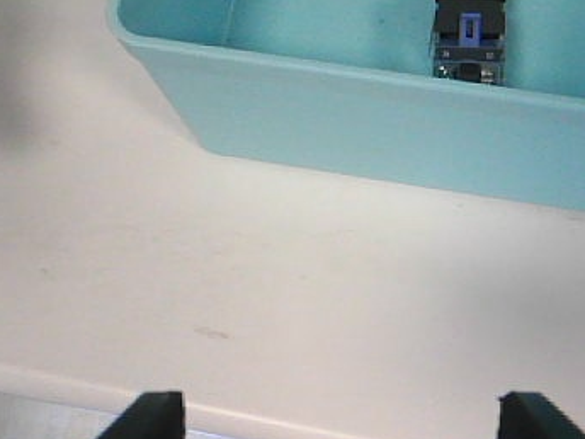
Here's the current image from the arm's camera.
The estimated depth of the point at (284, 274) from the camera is 14 in.
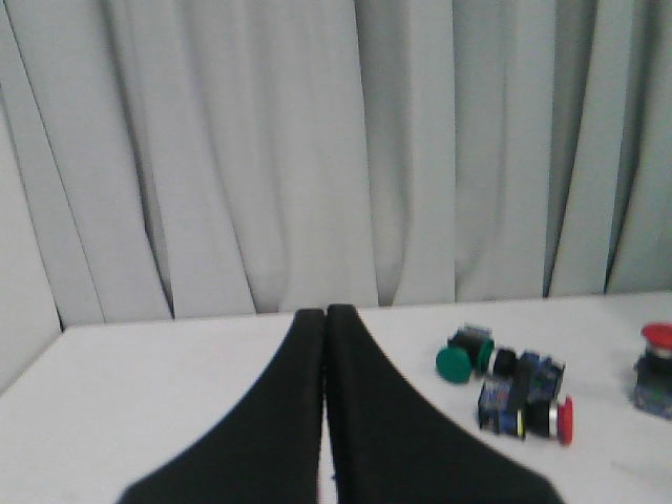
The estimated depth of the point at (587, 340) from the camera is 24 in.
